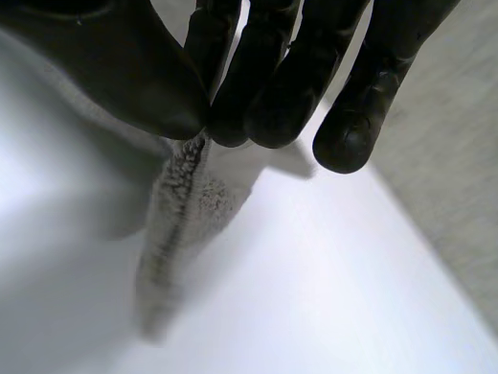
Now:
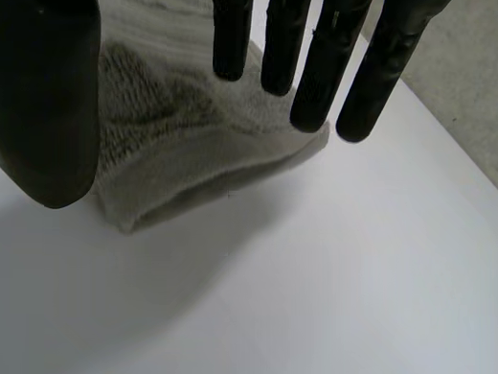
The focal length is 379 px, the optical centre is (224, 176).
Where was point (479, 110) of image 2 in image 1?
[464, 235]
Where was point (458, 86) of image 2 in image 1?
[444, 208]
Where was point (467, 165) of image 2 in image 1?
[450, 291]
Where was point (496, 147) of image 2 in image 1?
[480, 273]
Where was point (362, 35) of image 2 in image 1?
hidden
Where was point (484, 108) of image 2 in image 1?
[469, 233]
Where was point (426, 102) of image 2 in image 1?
[412, 217]
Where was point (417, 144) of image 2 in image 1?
[398, 274]
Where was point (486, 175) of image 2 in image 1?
[469, 299]
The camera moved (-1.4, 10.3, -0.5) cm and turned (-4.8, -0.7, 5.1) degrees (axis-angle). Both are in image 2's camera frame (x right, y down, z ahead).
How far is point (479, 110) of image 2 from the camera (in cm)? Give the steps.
In image 1: (464, 235)
Lens distortion: small
With the camera's turn undone = (464, 235) rotated by (4.8, 0.7, -5.1) degrees = (472, 182)
Parallax in y = 182 − 110 = 72 px
Pixels from centre = 182 − 176 = 6 px
Depth = (focal length × move down − pixels from centre × move ahead) ÷ parallax = (379 × 10.3 − 6 × (-0.5)) ÷ 72 = (3903.7 − (-3)) ÷ 72 = 3906.7 ÷ 72 = 54.3 cm
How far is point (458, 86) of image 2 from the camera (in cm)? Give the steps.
In image 1: (444, 208)
Lens distortion: small
With the camera's turn undone = (444, 208) rotated by (4.8, 0.7, -5.1) degrees = (450, 156)
Parallax in y = 156 − 86 = 70 px
Pixels from centre = 156 − 176 = -20 px
Depth = (focal length × move down − pixels from centre × move ahead) ÷ parallax = (379 × 10.3 − (-20) × (-0.5)) ÷ 70 = (3903.7 − 10) ÷ 70 = 3893.7 ÷ 70 = 55.6 cm
